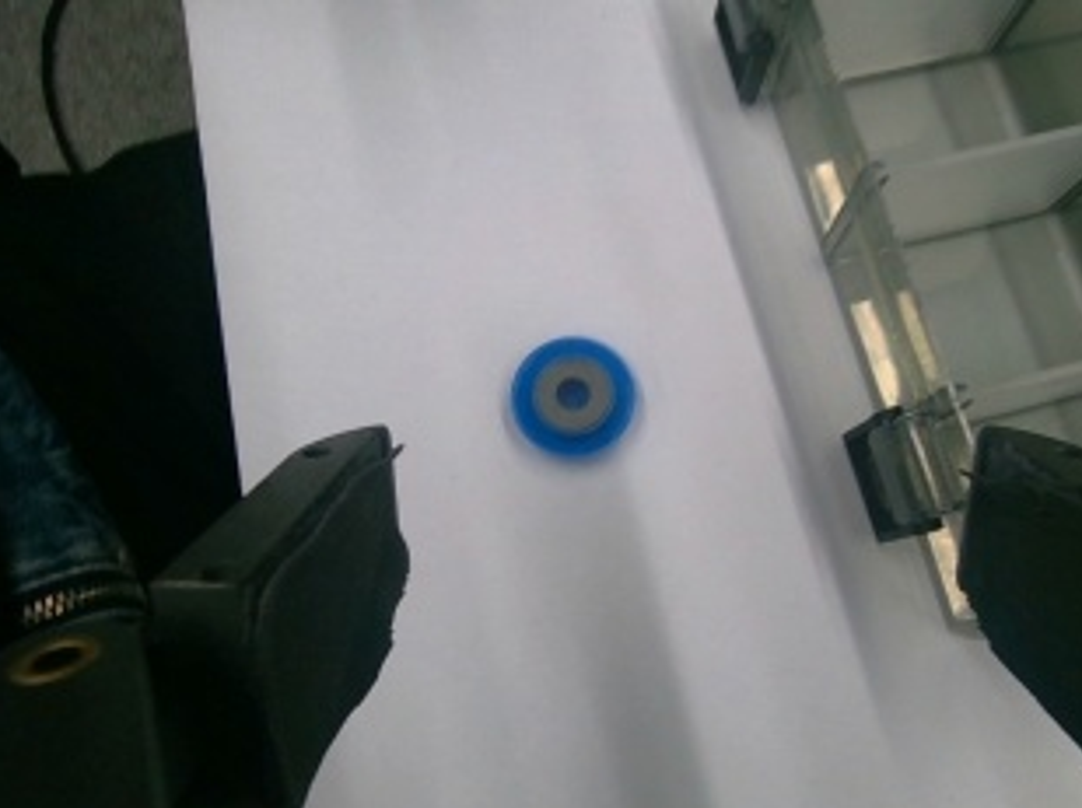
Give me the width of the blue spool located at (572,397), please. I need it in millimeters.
28 millimeters
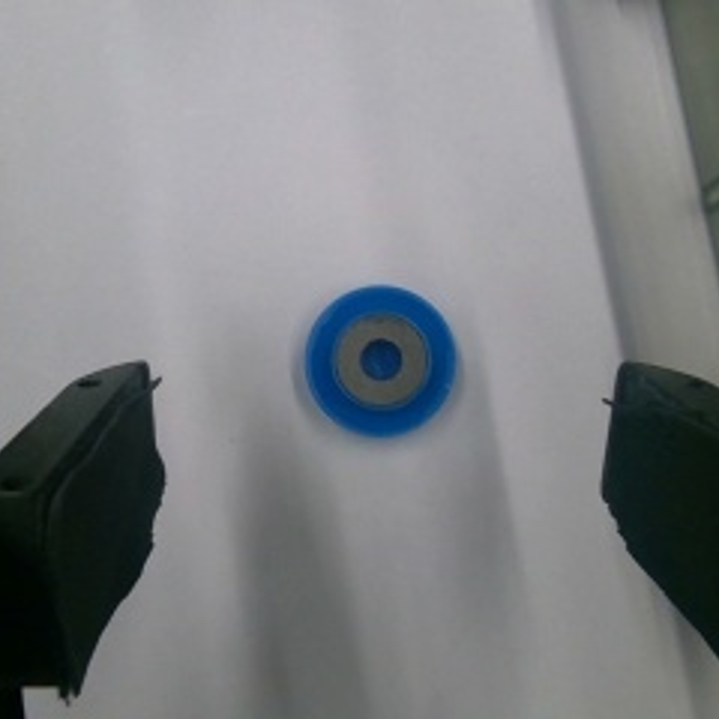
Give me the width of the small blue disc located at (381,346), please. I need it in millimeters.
28 millimeters
